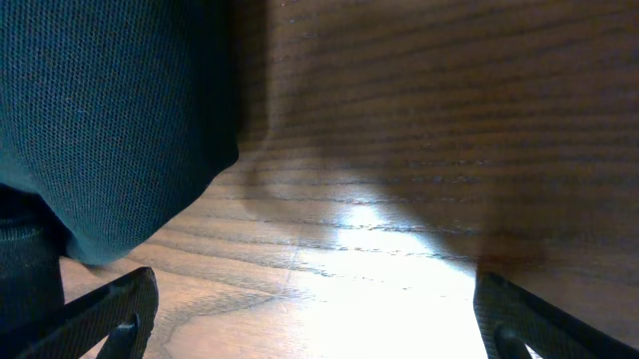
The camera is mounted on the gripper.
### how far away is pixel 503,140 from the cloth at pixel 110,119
~101 mm

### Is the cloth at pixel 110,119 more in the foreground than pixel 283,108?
Yes

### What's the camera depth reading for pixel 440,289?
Roughly 101 mm.

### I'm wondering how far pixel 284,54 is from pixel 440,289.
About 90 mm apart.

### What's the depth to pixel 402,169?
97 mm, roughly.

